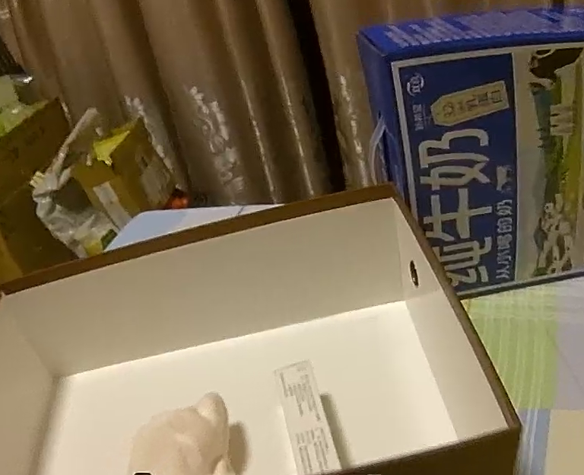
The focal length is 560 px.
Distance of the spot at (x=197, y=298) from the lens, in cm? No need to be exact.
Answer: 47 cm.
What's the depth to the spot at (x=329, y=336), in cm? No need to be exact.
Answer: 48 cm.
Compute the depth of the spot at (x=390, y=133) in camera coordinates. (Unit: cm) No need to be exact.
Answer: 42 cm.
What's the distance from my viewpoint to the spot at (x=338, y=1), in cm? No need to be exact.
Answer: 136 cm.
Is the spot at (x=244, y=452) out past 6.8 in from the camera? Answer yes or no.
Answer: Yes.
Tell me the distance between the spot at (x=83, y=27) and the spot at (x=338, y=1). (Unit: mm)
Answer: 804 mm.
